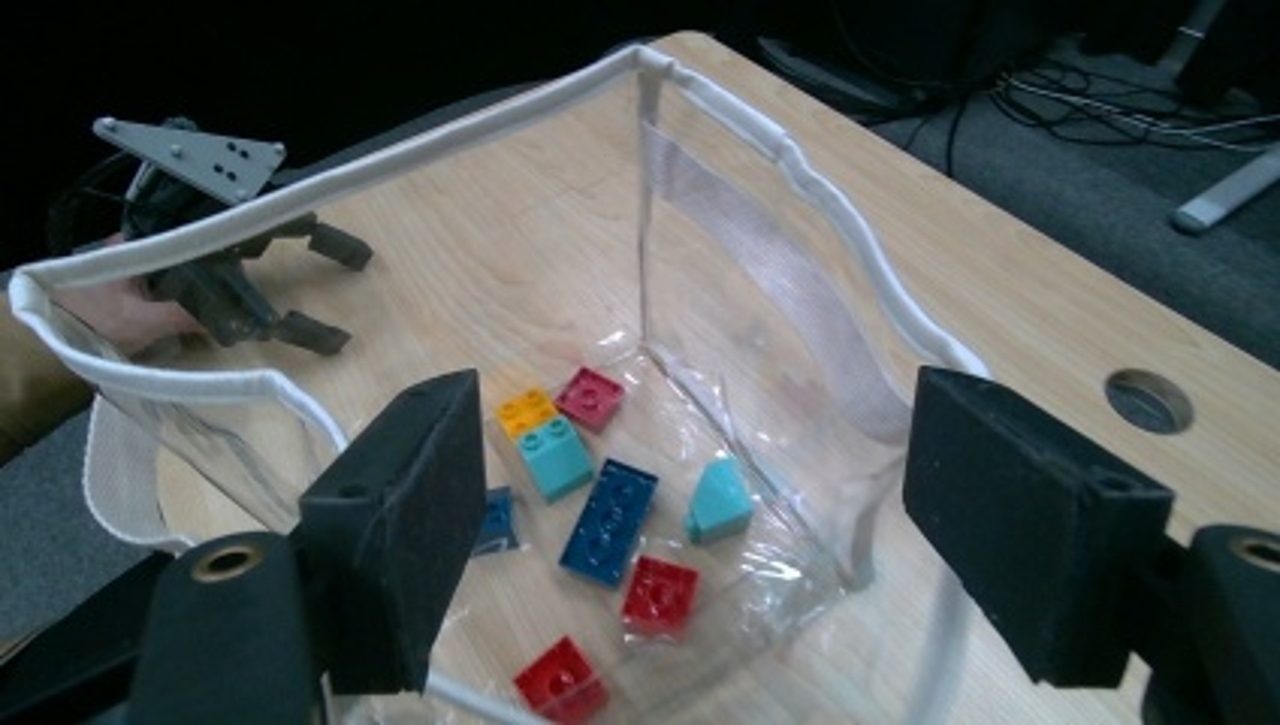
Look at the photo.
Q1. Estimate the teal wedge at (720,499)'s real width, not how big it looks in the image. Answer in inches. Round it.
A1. I'd say 1 in.

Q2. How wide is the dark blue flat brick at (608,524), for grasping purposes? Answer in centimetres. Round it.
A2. Looks like 3 cm.

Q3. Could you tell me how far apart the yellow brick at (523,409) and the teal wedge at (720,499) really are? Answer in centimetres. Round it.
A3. Somewhere around 13 cm.

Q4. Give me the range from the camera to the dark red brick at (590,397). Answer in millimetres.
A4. The dark red brick at (590,397) sits about 403 mm away.

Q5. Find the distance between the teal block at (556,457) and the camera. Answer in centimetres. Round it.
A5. 36 cm or so.

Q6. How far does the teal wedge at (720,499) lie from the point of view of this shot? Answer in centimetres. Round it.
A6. Estimated at 33 cm.

